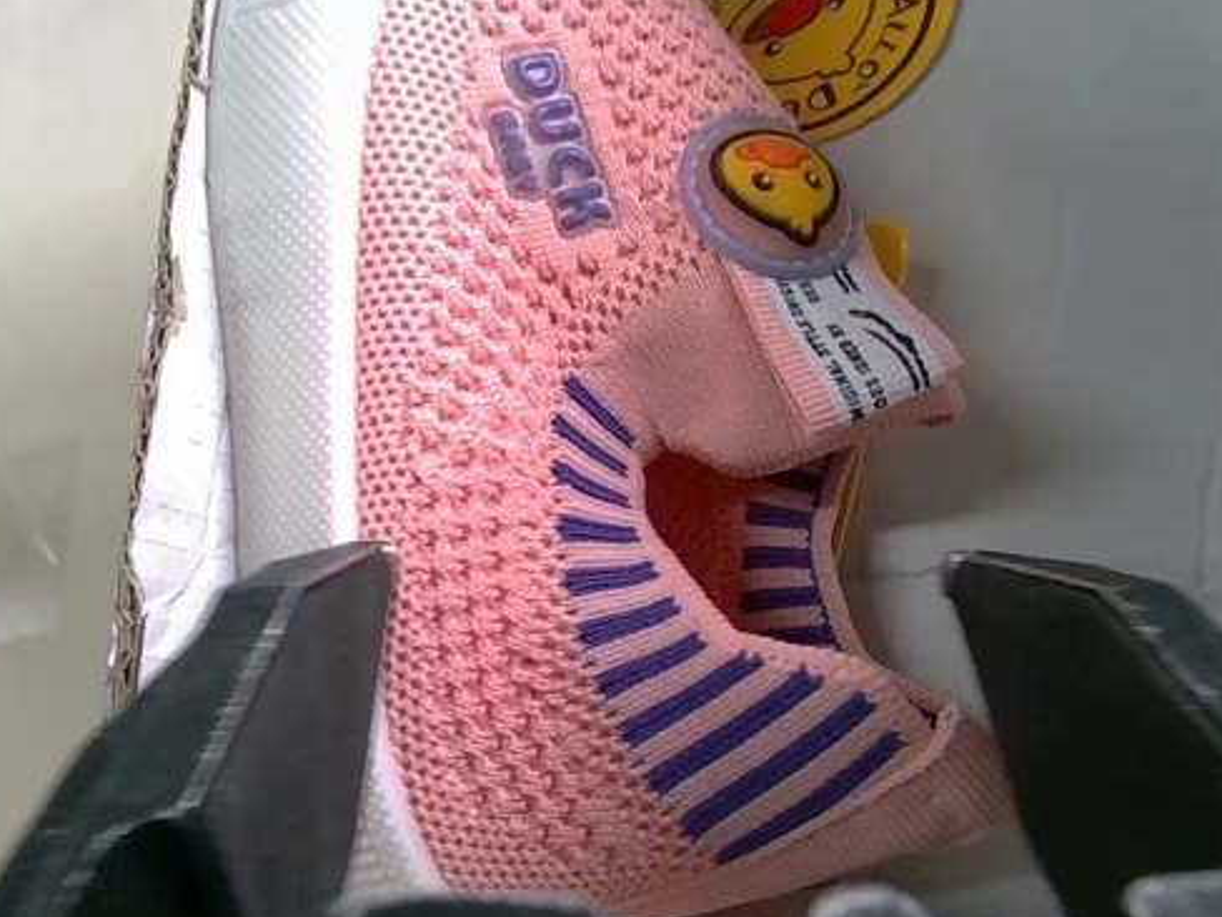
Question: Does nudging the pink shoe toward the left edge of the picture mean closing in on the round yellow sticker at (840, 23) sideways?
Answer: no

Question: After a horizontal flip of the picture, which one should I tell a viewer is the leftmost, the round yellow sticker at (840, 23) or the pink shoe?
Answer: the round yellow sticker

